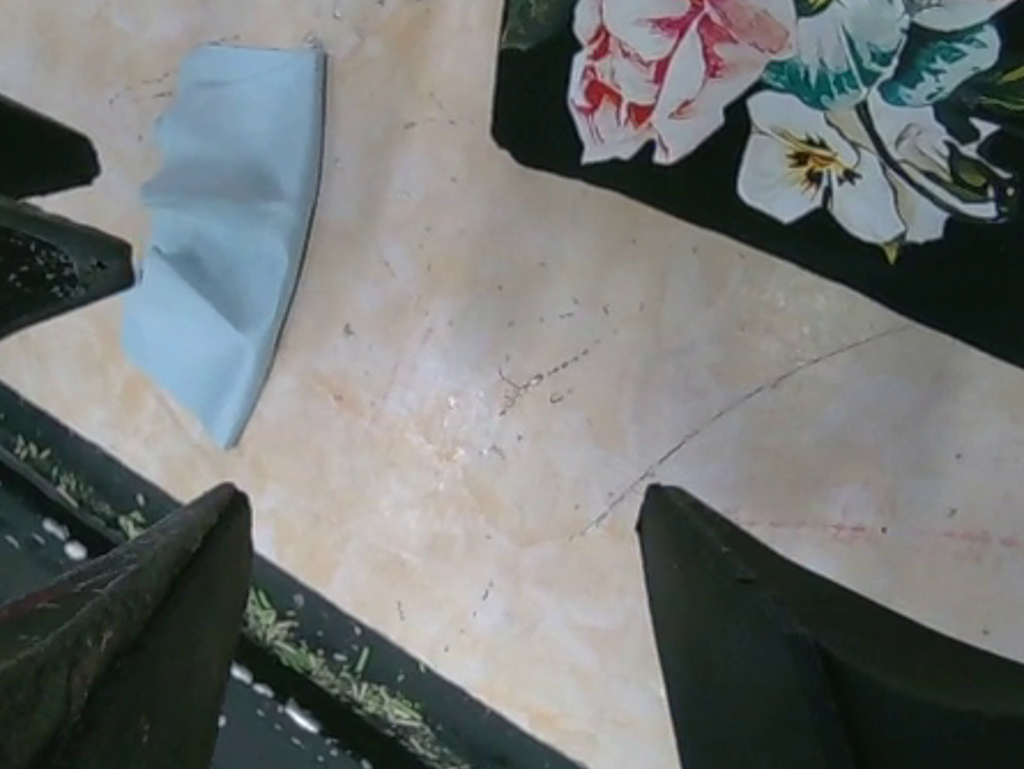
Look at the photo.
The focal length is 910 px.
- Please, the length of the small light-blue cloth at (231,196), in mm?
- Roughly 125 mm
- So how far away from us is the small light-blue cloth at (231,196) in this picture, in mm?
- Roughly 298 mm
